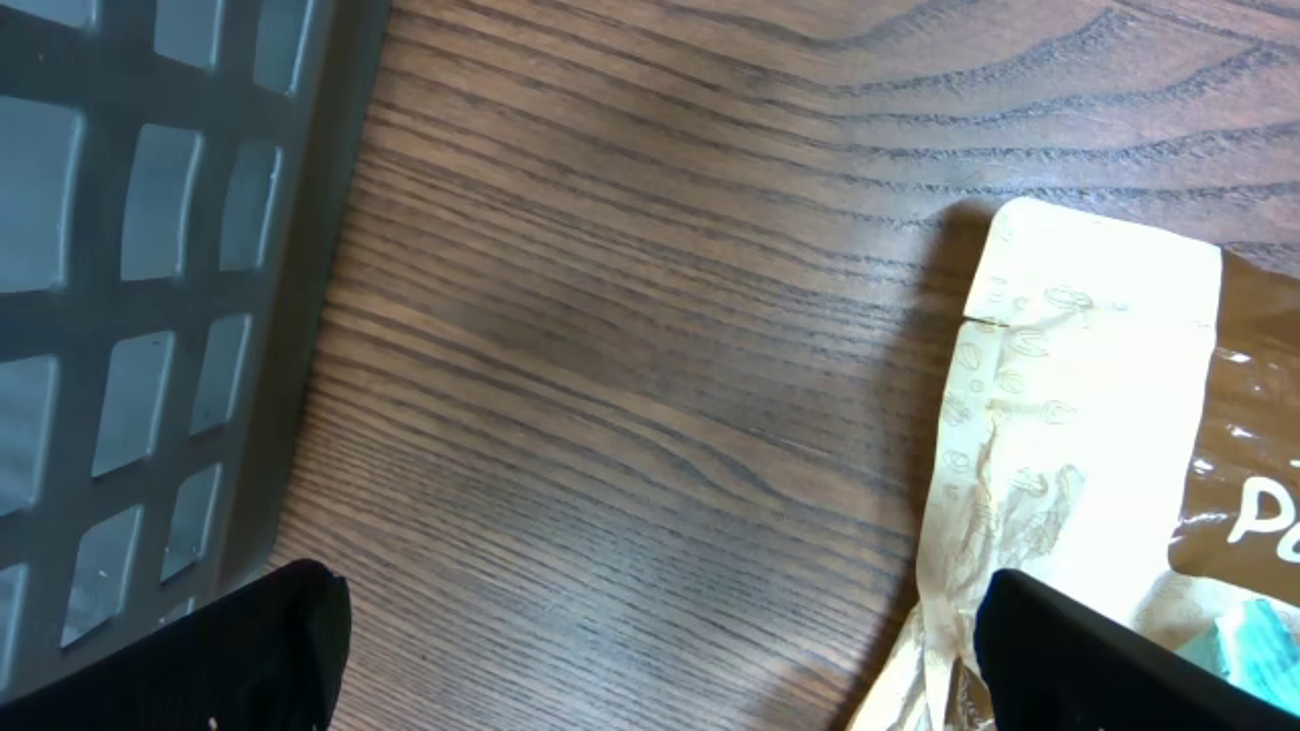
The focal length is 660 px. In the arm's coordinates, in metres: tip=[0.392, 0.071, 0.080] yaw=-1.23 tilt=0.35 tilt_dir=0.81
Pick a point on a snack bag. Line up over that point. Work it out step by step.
Snack bag: at (1118, 480)
Going straight down, the gripper lands at: (701, 448)
Offset right in the picture ≈ 0.082 m
Offset up in the picture ≈ 0.009 m (measured parallel to the ground, though from here the point appears below the landing spot)
Picture right, in the arm's axes = (cos(yaw), sin(yaw)) = (cos(-1.23), sin(-1.23)) = (0.334, -0.942)
Picture up, in the arm's axes = (-sin(yaw), cos(yaw)) = (0.942, 0.334)
Move = offset right × picture right + offset up × picture up = 0.082 × (0.334, -0.942) + 0.009 × (0.942, 0.334) = (0.036, -0.074) m
Goal = tip + move = (0.392, 0.071) + (0.036, -0.074) = (0.428, -0.003) m
Distance to move = √(0.036² + (-0.074)²) = 0.082 m
Lined up before the move (within 0.02 m)? 0.082 ≥ 0.02, so no
